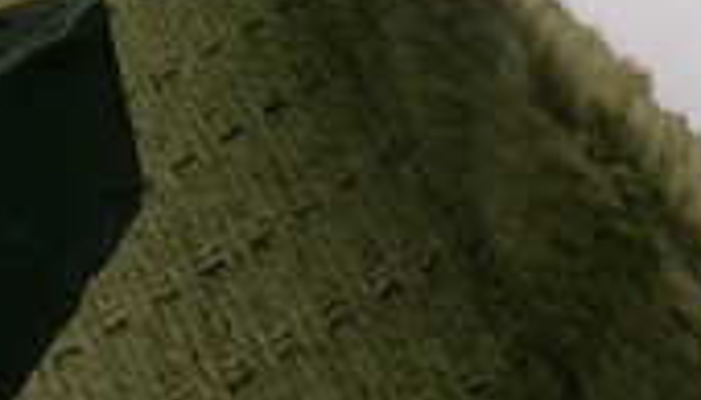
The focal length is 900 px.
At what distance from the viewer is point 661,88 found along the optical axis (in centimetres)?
21.2

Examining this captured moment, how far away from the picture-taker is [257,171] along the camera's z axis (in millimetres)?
213

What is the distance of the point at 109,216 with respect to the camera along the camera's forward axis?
0.092m

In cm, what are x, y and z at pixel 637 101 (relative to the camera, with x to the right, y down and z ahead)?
(2.5, -0.8, 7.5)

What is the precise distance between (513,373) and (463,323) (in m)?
0.015

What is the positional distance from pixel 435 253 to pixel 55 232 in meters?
0.124

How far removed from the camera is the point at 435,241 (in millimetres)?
201

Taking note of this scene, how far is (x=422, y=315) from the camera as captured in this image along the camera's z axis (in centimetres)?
19.4

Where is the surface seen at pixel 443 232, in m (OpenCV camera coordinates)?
(0.021, 0.007, 0.201)

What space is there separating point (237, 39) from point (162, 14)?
0.069 ft

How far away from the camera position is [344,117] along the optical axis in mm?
217

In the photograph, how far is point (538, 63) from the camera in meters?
0.084

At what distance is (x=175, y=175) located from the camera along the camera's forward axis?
21.6 cm

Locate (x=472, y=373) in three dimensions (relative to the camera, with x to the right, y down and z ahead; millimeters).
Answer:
(26, 36, 188)

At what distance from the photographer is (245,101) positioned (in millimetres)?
222

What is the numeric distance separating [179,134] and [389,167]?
50mm

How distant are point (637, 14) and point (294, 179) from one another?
0.097 m
